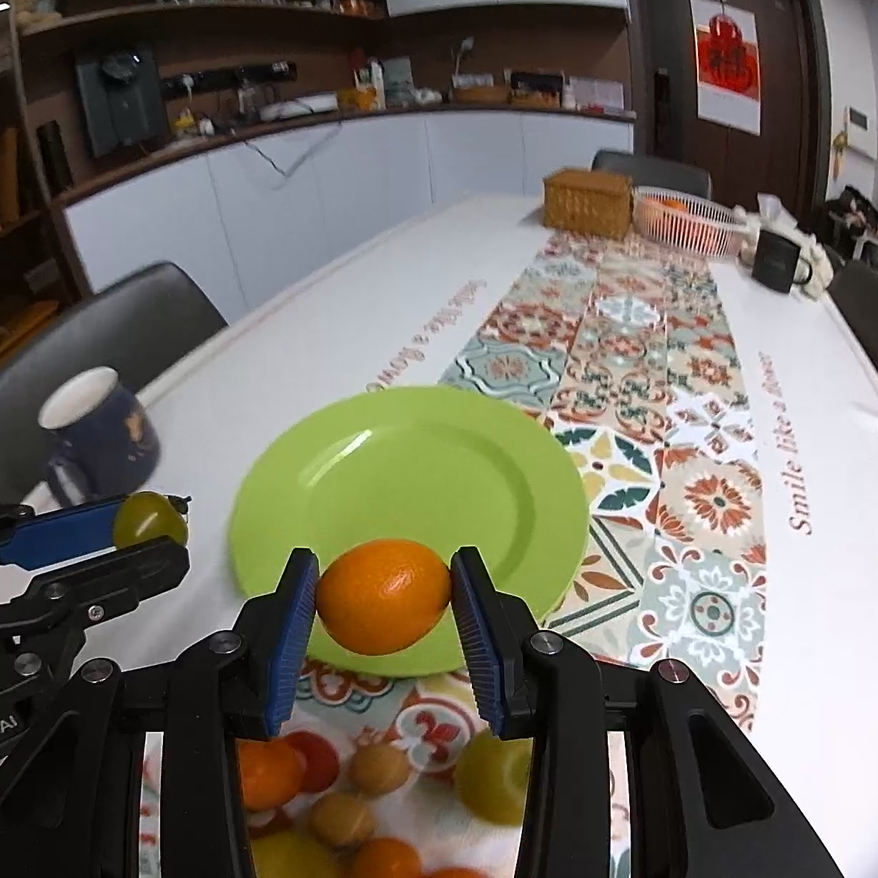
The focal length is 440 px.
Input: Splitting the image with a vertical line between the orange seen at 383,592 and the dark blue mug, is the orange seen at 383,592 in the left or right part?
Output: right
Input: Sorting by position in the frame with the highest in the image listed first, which of the dark blue mug or the orange seen at 383,592 comes first?
Output: the dark blue mug
Input: After turning this image 90 degrees to the right, is the dark blue mug in the top or bottom half?
Output: top
Input: Starting a slow downward pan at the top of the picture, which would a viewer see before the other: the dark blue mug or the orange seen at 383,592?
Output: the dark blue mug
